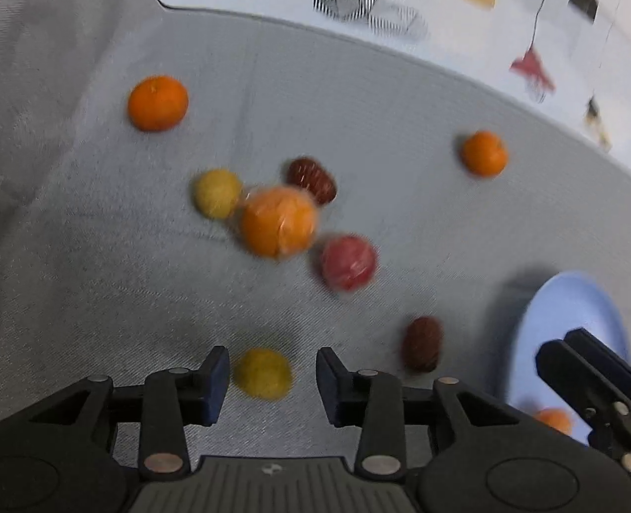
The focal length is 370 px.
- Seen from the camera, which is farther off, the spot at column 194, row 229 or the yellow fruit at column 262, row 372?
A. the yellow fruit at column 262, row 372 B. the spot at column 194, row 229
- B
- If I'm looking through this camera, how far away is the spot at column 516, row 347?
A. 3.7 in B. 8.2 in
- B
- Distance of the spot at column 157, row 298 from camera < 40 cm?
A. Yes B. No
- A
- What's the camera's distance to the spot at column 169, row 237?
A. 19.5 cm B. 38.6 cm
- A
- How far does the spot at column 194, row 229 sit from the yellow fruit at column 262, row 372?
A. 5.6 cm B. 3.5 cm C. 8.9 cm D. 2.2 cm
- C
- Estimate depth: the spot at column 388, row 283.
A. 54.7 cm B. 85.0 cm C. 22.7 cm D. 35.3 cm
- C
